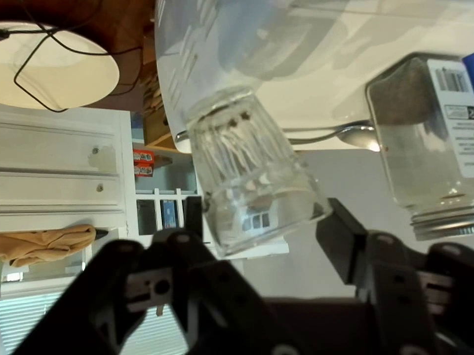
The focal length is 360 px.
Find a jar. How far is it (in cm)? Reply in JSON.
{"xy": [441, 169], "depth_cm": 19.1}
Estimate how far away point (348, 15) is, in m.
0.170
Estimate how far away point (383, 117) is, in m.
0.223
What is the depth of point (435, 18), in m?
0.180
